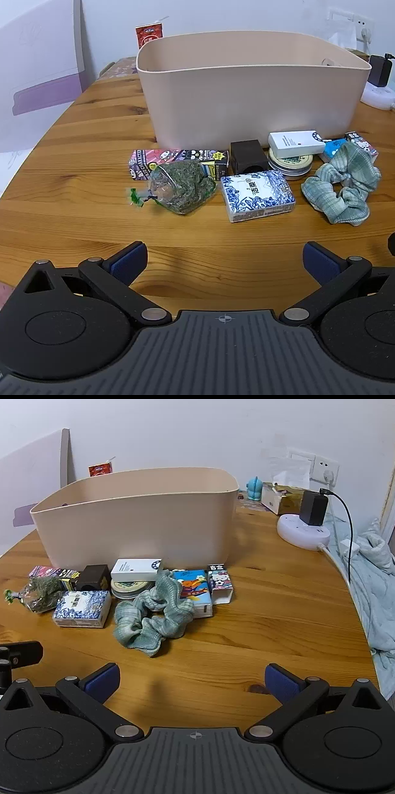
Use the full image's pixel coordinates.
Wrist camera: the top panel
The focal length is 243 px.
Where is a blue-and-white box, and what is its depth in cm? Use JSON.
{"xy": [257, 194], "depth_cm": 22.6}
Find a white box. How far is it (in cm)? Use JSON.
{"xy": [296, 142], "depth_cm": 25.9}
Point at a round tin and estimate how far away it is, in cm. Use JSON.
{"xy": [291, 165], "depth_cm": 25.7}
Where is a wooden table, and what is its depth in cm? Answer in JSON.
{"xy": [64, 201], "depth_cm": 24.8}
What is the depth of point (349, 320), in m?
0.05
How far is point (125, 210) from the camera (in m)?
0.24
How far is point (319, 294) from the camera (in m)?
0.07
